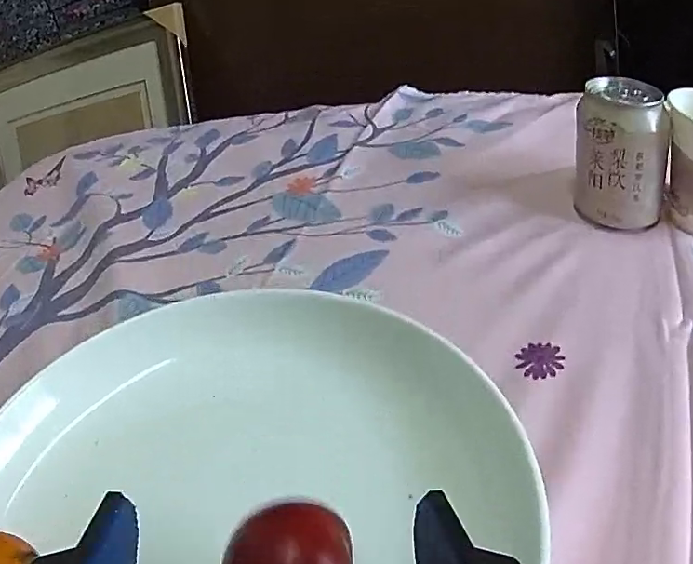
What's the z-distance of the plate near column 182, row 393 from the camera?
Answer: About 27.4 cm from the camera.
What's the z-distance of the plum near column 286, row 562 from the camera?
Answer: About 14.7 cm from the camera.
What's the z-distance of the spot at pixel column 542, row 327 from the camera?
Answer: About 29.2 cm from the camera.
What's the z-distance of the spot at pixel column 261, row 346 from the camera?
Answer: About 28.2 cm from the camera.
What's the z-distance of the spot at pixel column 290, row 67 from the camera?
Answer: About 112.6 cm from the camera.
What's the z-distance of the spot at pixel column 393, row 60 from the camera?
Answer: About 107.9 cm from the camera.
